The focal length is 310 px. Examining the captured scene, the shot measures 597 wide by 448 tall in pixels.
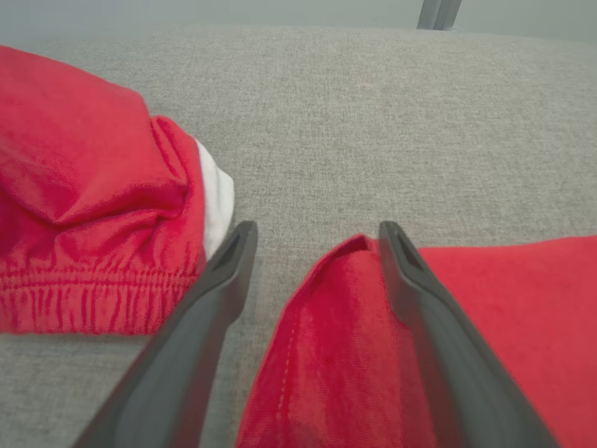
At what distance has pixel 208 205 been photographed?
0.115 m

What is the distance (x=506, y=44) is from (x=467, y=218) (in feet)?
0.634

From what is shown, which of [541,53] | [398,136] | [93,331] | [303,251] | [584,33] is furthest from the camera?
[584,33]

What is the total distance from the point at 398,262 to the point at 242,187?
0.082 meters

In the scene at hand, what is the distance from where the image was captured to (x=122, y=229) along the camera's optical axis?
9.6cm

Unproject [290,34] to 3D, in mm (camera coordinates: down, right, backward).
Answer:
(-150, -7, -234)

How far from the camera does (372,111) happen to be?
170 millimetres

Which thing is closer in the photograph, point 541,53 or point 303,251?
point 303,251

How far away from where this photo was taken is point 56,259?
0.088m

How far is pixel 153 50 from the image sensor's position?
8.93 inches

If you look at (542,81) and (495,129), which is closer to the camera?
(495,129)

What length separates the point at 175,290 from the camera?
3.70 inches

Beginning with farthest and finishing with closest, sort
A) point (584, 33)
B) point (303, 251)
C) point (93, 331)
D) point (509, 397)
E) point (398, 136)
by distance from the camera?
point (584, 33)
point (398, 136)
point (303, 251)
point (93, 331)
point (509, 397)

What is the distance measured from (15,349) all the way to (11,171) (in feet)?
0.213

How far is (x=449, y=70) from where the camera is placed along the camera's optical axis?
0.198 metres

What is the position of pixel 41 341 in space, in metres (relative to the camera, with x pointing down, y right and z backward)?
(0.041, -0.090, -0.106)

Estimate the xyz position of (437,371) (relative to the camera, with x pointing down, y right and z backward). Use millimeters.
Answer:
(30, 28, -61)

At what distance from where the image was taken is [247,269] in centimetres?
9.4

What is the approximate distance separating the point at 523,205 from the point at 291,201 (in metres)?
0.104

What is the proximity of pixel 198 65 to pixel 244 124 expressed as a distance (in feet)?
0.263

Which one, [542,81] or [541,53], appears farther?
[541,53]

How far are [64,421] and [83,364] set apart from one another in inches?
0.65

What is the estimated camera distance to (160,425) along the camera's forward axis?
5.6 centimetres
